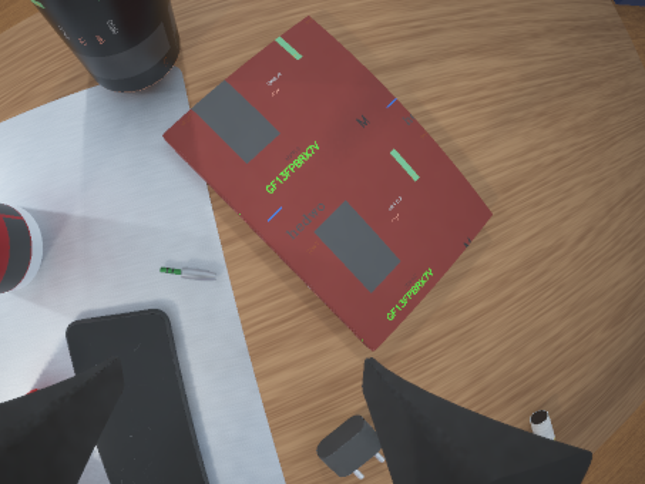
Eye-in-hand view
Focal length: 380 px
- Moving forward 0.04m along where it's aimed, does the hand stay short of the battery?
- yes
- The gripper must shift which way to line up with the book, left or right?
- right
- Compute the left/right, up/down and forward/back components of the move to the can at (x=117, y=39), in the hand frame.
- left by 0.066m / up by 0.141m / forward by 0.060m
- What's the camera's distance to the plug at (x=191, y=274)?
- around 0.228m
